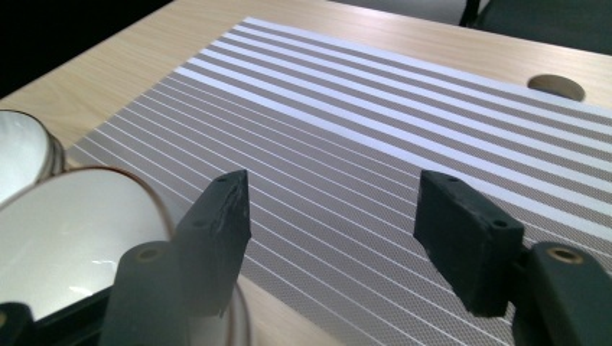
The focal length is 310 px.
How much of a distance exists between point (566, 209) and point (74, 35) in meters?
1.467

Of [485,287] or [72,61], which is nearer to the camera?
[485,287]

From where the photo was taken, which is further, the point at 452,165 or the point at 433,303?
the point at 452,165

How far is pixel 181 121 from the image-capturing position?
0.326 meters

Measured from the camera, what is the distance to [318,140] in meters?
0.295

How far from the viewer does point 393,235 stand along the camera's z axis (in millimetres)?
230

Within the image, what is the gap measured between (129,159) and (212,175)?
0.090 m

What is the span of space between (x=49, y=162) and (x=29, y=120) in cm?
5.9

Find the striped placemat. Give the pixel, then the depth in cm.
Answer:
[397,130], 29.4 cm

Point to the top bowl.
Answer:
(58,244)

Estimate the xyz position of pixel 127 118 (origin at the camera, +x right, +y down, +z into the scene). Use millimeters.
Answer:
(-192, -57, 337)

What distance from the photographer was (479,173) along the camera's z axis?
25.7cm

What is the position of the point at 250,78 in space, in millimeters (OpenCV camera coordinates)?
(-64, -109, 364)

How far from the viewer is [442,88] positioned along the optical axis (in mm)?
327

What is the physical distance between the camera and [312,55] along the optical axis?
1.259 feet

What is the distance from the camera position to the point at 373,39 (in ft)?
1.301

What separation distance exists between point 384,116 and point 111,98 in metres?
0.310

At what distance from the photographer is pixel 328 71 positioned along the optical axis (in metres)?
0.360

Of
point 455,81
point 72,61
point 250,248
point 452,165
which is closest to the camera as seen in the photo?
point 250,248
